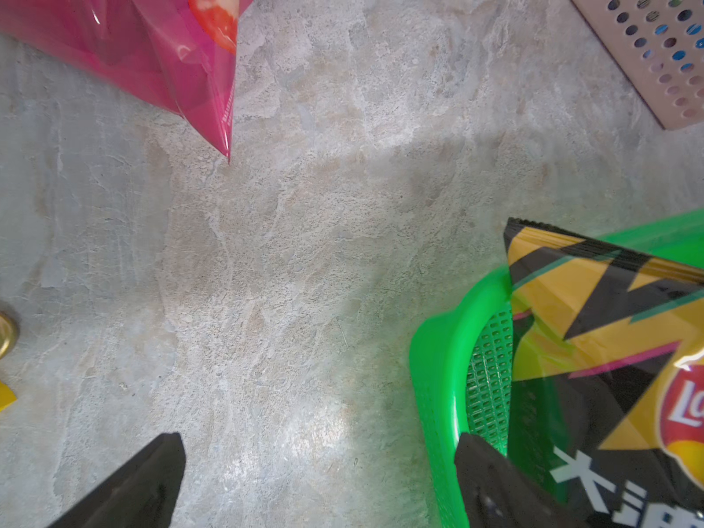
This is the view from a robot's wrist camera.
Query: Gripper needs to face the magenta bag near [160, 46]. What's the shift across and up/down, in inches?
Result: Left: 2.8 inches and up: 4.4 inches
Query: Along the gripper's pointing direction, how far is the fingertip plane from the magenta bag, in inches?
Result: About 3.8 inches
